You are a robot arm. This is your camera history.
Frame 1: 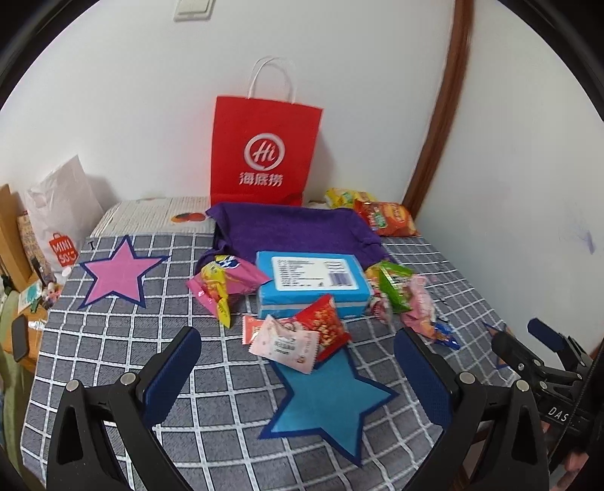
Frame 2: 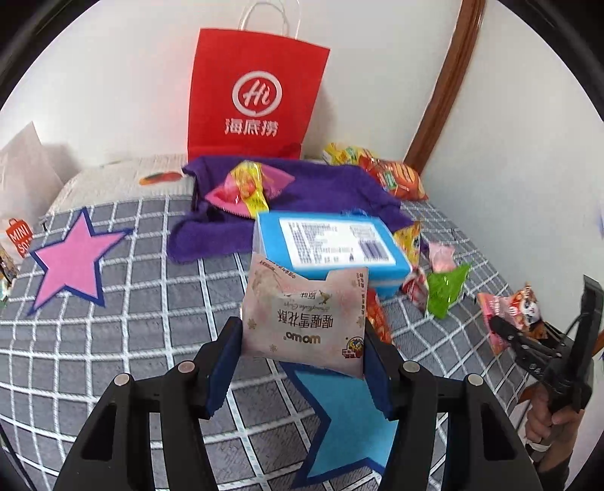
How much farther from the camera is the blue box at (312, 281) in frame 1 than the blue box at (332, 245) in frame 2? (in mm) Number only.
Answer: 88
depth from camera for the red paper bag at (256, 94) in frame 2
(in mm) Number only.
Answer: 312
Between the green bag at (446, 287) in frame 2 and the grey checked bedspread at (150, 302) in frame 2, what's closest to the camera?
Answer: grey checked bedspread
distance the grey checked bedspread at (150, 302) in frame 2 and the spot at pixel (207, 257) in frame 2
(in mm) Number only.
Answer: 83
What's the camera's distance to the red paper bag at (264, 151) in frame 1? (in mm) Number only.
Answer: 453
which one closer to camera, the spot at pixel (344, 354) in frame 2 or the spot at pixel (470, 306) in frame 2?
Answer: spot at pixel (344, 354) in frame 2
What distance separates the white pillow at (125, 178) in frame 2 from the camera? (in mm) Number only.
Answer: 326
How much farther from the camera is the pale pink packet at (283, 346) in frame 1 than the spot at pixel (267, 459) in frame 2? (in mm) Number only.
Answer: 136
